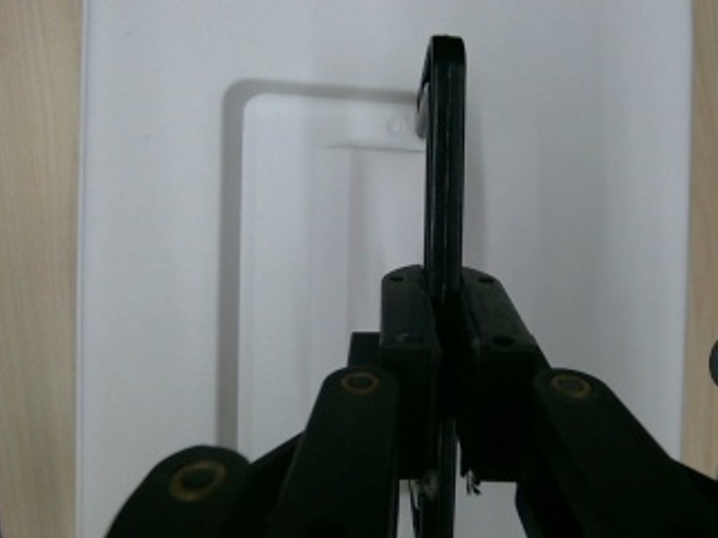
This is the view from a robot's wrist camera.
distance camera to pixel column 411, row 397 = 7.9 cm
d(pixel column 485, row 337, pixel column 351, row 438) = 3.0 cm
farther item, pixel column 57, row 81 vs pixel column 351, row 438 = Pixel column 57, row 81
closer to viewer pixel column 70, row 59 vs pixel column 710, row 326 = Pixel column 70, row 59
foreground pick, pixel column 48, row 400 vs pixel column 485, row 337 = Pixel column 485, row 337
pixel column 710, row 326 distance from pixel column 411, row 397 = 38.7 cm
